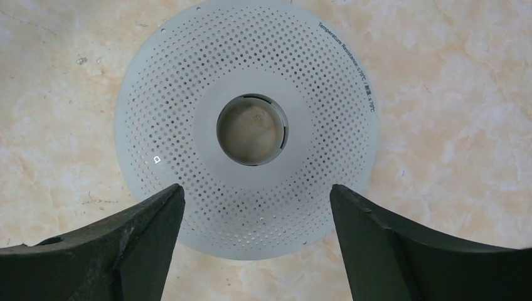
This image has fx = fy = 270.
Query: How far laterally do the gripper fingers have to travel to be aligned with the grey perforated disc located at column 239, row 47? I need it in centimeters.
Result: About 1.6 centimeters left.
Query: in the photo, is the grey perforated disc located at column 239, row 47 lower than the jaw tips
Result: No.
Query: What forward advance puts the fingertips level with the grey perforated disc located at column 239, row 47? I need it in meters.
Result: 0.107 meters.
